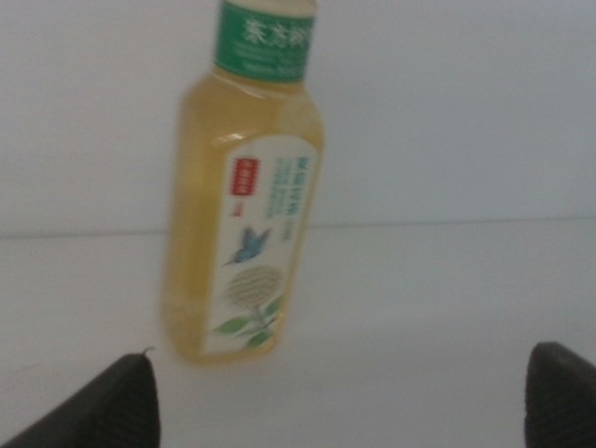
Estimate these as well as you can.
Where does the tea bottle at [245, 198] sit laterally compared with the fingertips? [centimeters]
Best guess: 3.6 cm left.
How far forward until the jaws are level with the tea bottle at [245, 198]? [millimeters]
Around 151 mm to go.
